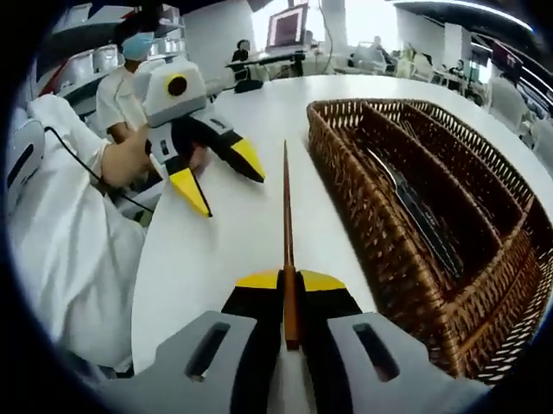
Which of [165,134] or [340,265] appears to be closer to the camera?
[340,265]

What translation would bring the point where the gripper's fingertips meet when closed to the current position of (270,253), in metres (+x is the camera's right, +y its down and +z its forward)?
(-0.025, -0.010, 0.004)

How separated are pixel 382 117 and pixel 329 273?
181 mm

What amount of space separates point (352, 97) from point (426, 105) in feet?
0.620

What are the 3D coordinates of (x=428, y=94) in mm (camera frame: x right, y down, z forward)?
(513, -359, 448)

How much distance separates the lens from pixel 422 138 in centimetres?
20.2

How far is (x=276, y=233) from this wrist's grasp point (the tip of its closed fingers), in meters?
0.035

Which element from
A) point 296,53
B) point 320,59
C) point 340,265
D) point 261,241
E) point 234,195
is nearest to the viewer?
point 340,265

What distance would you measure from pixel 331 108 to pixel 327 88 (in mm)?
290

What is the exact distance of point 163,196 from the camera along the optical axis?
19.7 centimetres

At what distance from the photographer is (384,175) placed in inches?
6.64

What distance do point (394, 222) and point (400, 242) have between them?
0.038 feet

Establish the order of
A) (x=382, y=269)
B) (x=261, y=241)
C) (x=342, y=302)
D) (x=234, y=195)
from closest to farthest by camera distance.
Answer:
1. (x=342, y=302)
2. (x=382, y=269)
3. (x=261, y=241)
4. (x=234, y=195)

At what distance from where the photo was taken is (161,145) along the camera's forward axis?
0.148 m

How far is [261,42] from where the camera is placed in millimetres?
2743

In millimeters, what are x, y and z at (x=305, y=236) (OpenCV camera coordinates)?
(14, 34, 139)

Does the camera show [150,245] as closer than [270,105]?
Yes

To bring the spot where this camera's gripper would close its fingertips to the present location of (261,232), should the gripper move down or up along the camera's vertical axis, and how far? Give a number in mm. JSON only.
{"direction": "up", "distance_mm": 22}

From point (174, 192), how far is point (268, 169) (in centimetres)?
12.4

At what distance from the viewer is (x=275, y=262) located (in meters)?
0.126

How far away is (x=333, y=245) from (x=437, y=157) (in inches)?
7.49

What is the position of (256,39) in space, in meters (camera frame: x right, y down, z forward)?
(-0.638, -3.101, 2.695)

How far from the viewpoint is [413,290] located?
6.5cm

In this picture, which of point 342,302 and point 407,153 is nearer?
point 342,302

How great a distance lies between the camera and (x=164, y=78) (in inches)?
4.78

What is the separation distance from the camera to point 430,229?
114 mm

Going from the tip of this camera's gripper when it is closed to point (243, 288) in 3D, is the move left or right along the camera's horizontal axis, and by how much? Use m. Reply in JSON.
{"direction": "left", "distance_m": 0.035}
